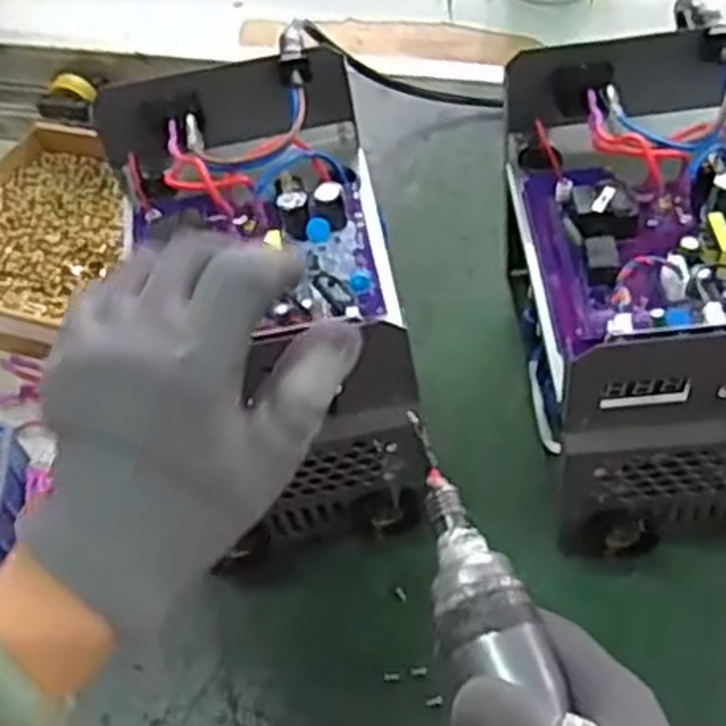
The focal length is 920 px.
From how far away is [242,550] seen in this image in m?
0.533

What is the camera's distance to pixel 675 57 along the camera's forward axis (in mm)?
499

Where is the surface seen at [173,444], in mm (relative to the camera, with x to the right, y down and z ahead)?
(-63, 27, 315)

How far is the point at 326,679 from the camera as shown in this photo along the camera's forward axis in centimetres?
51.9

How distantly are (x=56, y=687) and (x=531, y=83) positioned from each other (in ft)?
1.257

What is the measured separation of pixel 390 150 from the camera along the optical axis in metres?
0.745

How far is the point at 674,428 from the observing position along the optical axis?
0.433m

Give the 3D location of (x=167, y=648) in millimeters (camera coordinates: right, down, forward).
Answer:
(-109, 160, 531)

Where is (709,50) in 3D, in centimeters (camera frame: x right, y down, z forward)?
(19.1, -17.2, 49.3)

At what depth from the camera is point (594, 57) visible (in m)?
0.503

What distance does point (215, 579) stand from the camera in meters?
0.544

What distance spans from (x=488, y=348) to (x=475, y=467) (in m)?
0.096

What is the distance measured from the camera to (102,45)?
906mm

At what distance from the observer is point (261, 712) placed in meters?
0.517
